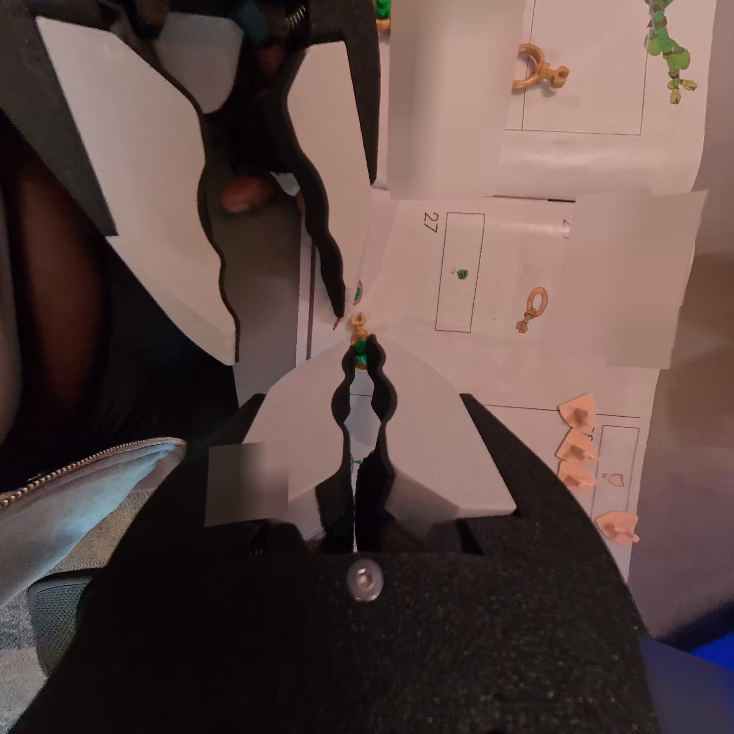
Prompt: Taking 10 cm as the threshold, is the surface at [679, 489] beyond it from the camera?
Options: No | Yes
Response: Yes

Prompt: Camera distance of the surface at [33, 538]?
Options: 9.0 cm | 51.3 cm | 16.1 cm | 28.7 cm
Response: 16.1 cm

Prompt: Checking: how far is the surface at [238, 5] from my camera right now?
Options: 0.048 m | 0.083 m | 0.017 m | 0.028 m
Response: 0.083 m

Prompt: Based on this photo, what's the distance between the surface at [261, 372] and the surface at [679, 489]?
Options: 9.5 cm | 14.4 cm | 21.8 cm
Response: 21.8 cm

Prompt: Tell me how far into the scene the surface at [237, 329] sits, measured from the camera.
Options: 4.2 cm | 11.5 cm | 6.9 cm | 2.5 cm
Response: 11.5 cm

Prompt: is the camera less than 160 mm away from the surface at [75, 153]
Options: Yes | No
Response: Yes

